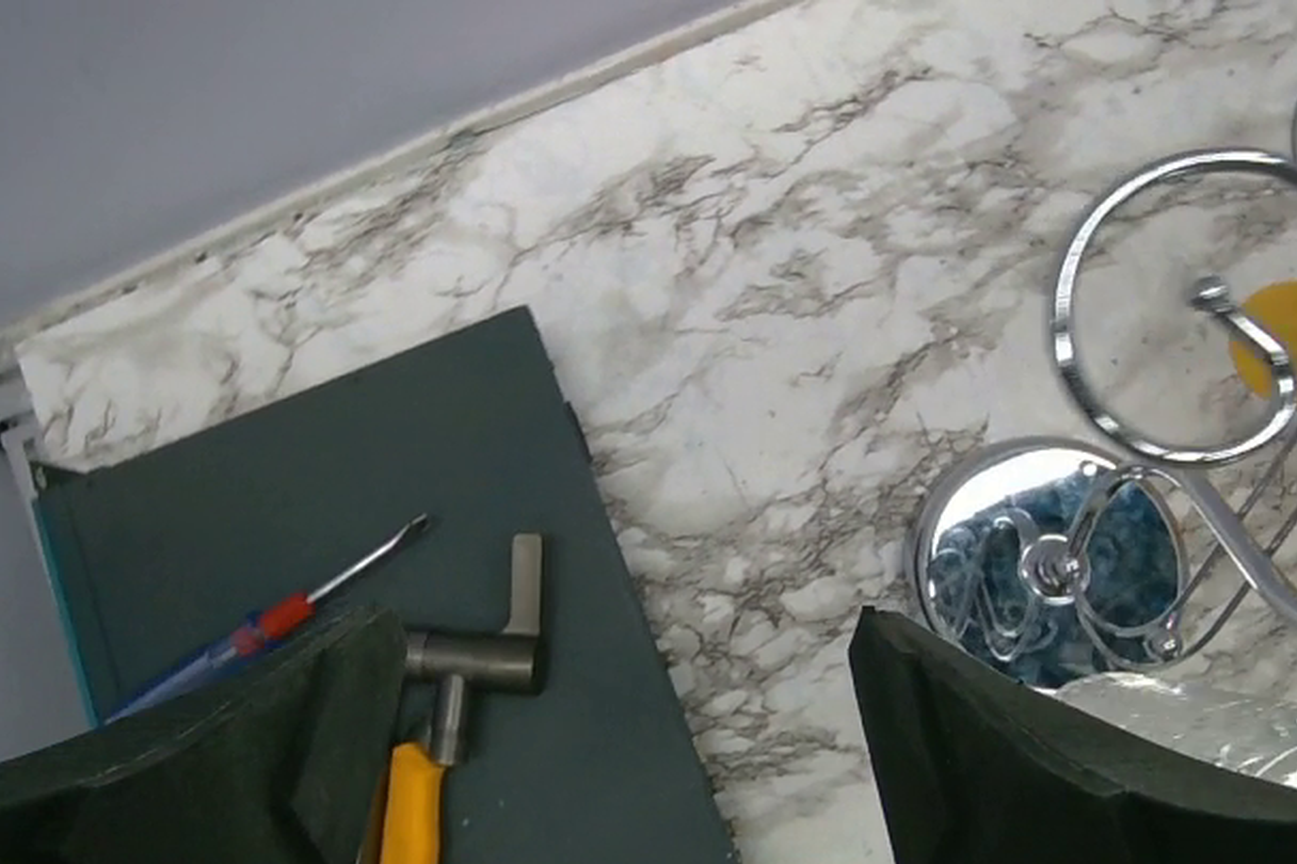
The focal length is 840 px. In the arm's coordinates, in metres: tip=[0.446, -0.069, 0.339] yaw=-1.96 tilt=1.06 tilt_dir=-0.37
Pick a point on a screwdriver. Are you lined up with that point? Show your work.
Screwdriver: pixel (265, 628)
Going straight down, the gripper lands at: (668, 663)
Error right in the picture ≈ -0.199 m
Error up in the picture ≈ 0.017 m
Picture right, in the arm's axes = (cos(yaw), sin(yaw)) = (cos(-1.96), sin(-1.96)) = (-0.379, -0.925)
Picture up, in the arm's axes = (-sin(yaw), cos(yaw)) = (0.925, -0.379)
Move = error right × picture right + error up × picture up = -0.199 × (-0.379, -0.925) + 0.017 × (0.925, -0.379) = (0.091, 0.178) m
New position = tip + move = (0.446, -0.069) + (0.091, 0.178) = (0.537, 0.109) m
Length of the move = √(0.091² + 0.178²) = 0.200 m
Lined up (within 0.02 m)? 0.200 ≥ 0.02, so no
